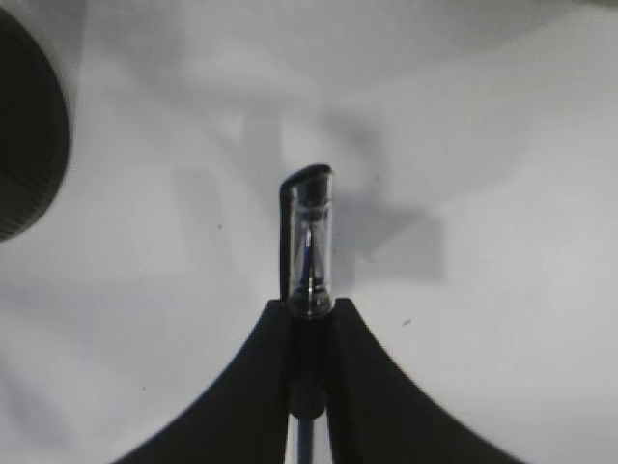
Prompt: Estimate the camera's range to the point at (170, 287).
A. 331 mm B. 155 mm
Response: B. 155 mm

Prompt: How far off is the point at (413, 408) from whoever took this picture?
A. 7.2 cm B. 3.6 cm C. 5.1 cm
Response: A. 7.2 cm

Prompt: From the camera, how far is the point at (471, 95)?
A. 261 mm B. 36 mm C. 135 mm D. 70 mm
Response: C. 135 mm

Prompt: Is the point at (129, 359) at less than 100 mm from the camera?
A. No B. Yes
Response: A. No

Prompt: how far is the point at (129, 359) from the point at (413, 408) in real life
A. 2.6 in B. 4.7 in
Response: B. 4.7 in

